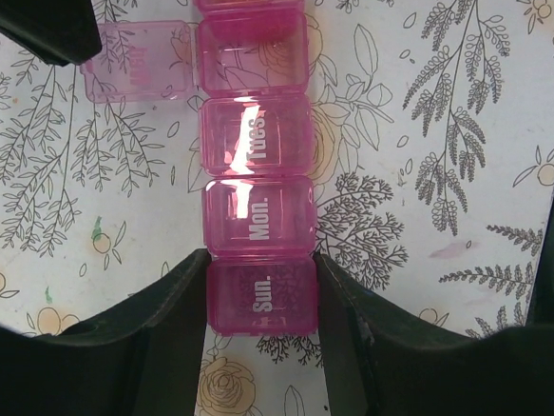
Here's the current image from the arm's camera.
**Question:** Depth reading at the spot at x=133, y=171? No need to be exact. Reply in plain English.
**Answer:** 0.15 meters or so.

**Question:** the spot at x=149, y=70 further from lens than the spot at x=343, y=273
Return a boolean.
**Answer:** True

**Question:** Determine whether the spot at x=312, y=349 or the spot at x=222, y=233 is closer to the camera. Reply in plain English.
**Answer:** The spot at x=222, y=233 sits closer.

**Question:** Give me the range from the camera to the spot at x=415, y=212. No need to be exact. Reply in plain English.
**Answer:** The spot at x=415, y=212 sits about 0.15 meters away.

